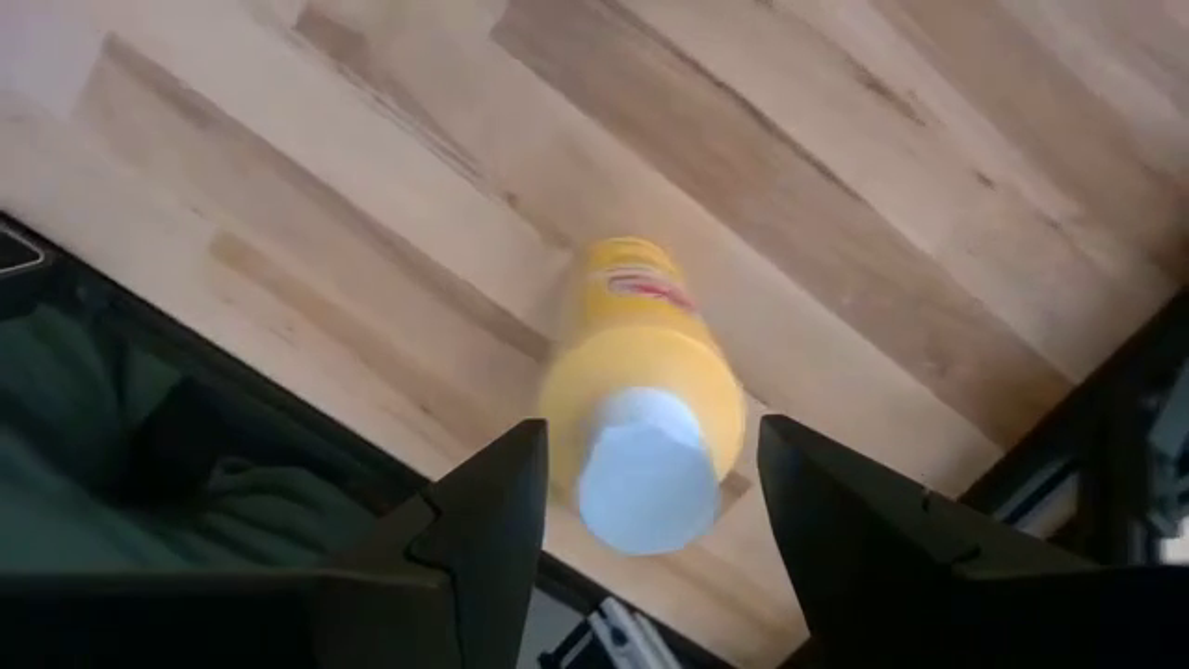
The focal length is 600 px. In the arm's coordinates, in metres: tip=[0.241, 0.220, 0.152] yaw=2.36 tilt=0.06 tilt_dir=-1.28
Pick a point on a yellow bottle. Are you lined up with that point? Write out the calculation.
Yellow bottle: pixel (641, 396)
Where the gripper would land: (665, 437)
Gap right in the picture ≈ -0.004 m
Gap up in the picture ≈ 0.004 m
Picture right, in the arm's axes = (cos(yaw), sin(yaw)) = (cos(2.36), sin(2.36)) = (-0.710, 0.704)
Picture up, in the arm's axes = (-sin(yaw), cos(yaw)) = (-0.704, -0.710)
Move = gap right × picture right + gap up × picture up = -0.004 × (-0.710, 0.704) + 0.004 × (-0.704, -0.710) = (0.000, -0.006) m
Goal = tip + move = (0.241, 0.220) + (0.000, -0.006) = (0.241, 0.214) m
Distance to move = √(0.000² + (-0.006)²) = 0.006 m
Lined up (within 0.02 m)? 0.006 < 0.02, so yes
